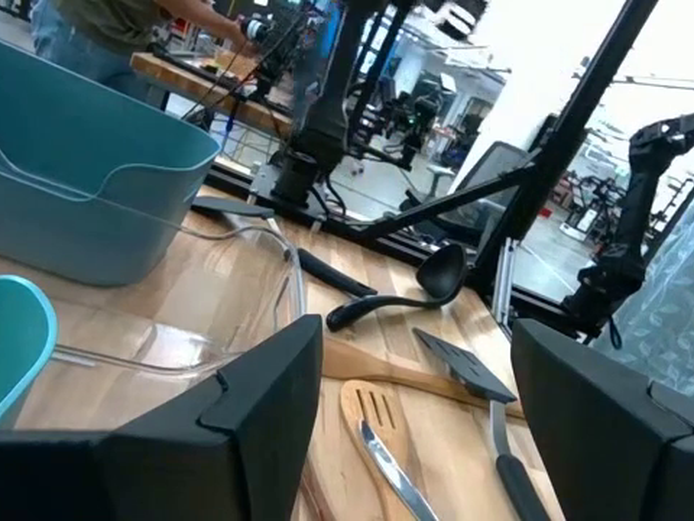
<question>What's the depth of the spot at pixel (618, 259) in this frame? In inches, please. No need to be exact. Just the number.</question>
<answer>34</answer>
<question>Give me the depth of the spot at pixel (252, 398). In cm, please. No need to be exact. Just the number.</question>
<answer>7</answer>
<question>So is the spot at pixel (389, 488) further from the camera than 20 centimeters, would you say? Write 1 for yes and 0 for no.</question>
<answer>1</answer>
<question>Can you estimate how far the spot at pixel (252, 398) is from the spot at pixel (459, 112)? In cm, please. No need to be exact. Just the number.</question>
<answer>453</answer>
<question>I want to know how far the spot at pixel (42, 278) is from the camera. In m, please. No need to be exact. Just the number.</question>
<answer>0.38</answer>
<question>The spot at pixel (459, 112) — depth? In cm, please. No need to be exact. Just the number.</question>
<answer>425</answer>
